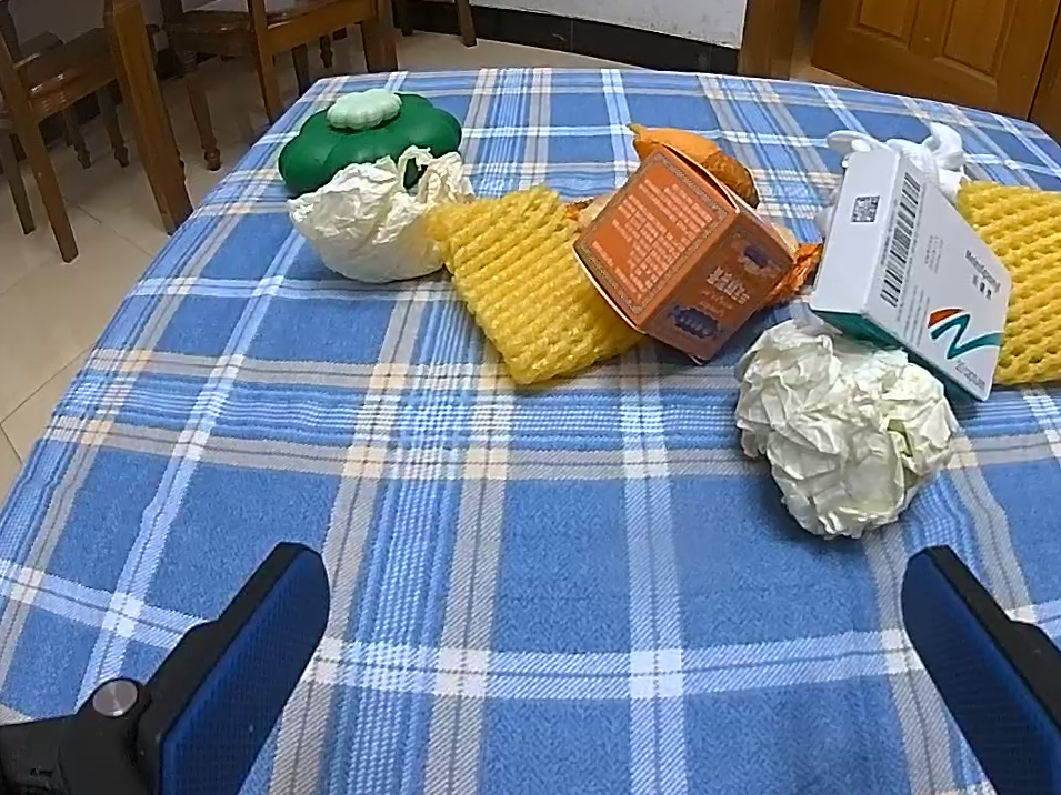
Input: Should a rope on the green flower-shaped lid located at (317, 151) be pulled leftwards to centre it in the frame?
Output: no
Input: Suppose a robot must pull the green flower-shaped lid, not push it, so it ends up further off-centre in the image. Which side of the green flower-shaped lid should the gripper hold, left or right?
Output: left
